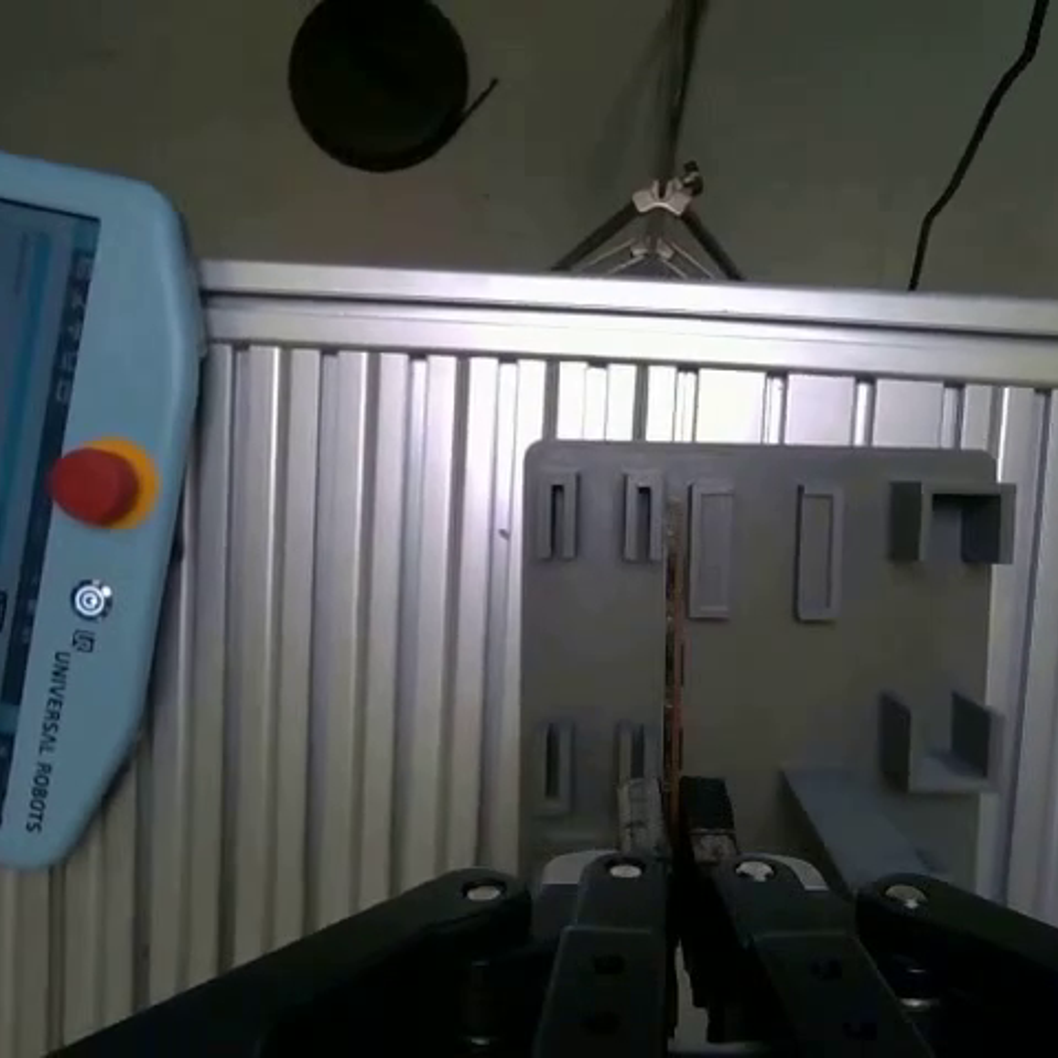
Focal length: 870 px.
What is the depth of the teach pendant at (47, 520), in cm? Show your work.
Actual span ≈ 29.1 cm
Endpoints: (47, 164), (47, 865)
Apparent span = 865 - 164 = 701 px
Depth = focal length * actual span / apparent span = 870 * 29.1 / 701 = 36.1 cm
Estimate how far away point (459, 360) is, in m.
0.388
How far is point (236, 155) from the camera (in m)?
1.201
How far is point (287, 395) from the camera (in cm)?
38.8
